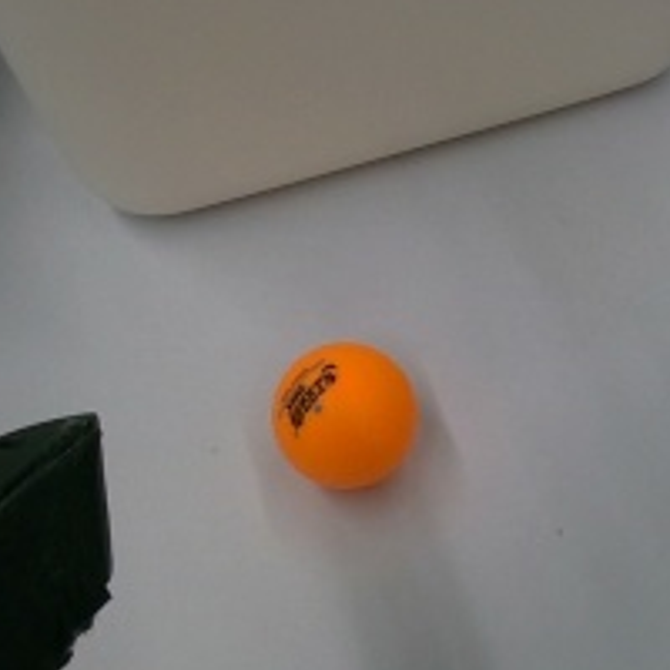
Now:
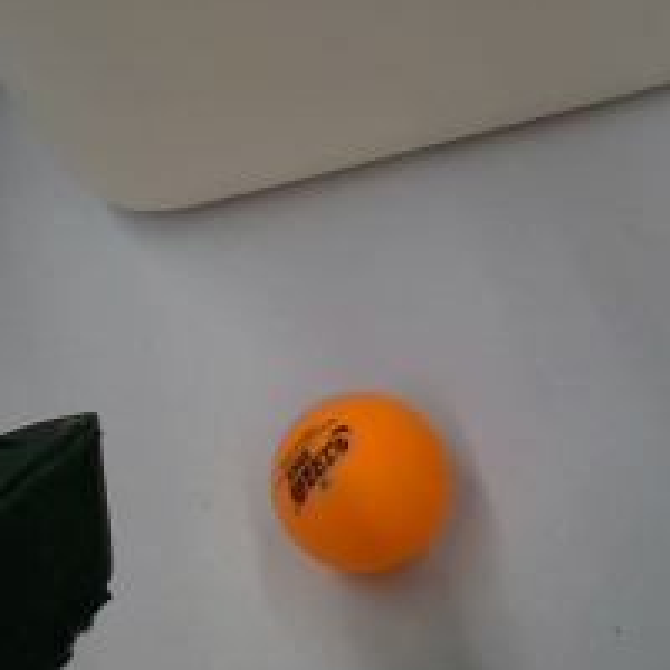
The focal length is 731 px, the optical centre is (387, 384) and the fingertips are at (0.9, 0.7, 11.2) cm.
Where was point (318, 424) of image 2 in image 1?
[311, 364]
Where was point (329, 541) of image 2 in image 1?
[320, 461]
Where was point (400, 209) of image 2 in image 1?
[368, 208]
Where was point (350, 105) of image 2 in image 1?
[324, 118]
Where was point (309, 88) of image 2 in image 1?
[291, 104]
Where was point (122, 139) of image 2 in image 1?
[134, 147]
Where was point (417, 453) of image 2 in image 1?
[390, 392]
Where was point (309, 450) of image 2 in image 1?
[304, 384]
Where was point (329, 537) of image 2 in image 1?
[320, 459]
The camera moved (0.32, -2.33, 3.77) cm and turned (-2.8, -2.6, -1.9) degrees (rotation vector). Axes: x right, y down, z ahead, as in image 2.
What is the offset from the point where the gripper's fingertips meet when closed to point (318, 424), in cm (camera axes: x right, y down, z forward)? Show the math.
Same point in image 1: (311, 364)
Lens distortion: small
Corrected for the turn = (311, 364) rotated by (2.8, 2.6, 1.9) degrees = (346, 326)
Shift in y = 326 - 424 = -98 px
Pixels from centre = 326 - 384 = -58 px
Depth = (focal length × move down - pixels from centre × move ahead) / shift = (731 × (-2.33) - (-58) × 3.77) / (-98) = (-1703.23 - (-218.66)) / (-98) = -1484.57 / (-98) = 15.1 cm
Right of the camera = (x - centre x) × depth / focal length = (318 - 387) × 15.1 / 731 = -1.4 cm
Down from the camera = (y - centre y) × depth / focal length = (424 - 384) × 15.1 / 731 = 0.8 cm
From the fingertips = (right, down, depth) - fingertips = (-1.4, 0.8, 15.1) - (0.9, 0.7, 11.2) = (-2.3, 0.1, 3.9) cm
Would closing now pinch that exact spot? no
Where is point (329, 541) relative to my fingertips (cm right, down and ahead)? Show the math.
Same point in image 1: (320, 461)
Lens distortion: small
Corrected for the turn = (320, 461) rotated by (2.8, 2.6, 1.9) degrees = (352, 423)
Shift in y = 423 - 541 = -118 px
Pixels from centre = 423 - 384 = 39 px
Depth = (focal length × move down - pixels from centre × move ahead) / shift = (731 × (-2.33) - 39 × 3.77) / (-118) = (-1703.23 - 147.03) / (-118) = -1850.26 / (-118) = 15.7 cm
Right of the camera = (x - centre x) × depth / focal length = (329 - 387) × 15.7 / 731 = -1.2 cm
Down from the camera = (y - centre y) × depth / focal length = (541 - 384) × 15.7 / 731 = 3.4 cm
From the fingertips = (right, down, depth) - fingertips = (-1.2, 3.4, 15.7) - (0.9, 0.7, 11.2) = (-2.1, 2.7, 4.5) cm
Would closing now pinch that exact spot? no
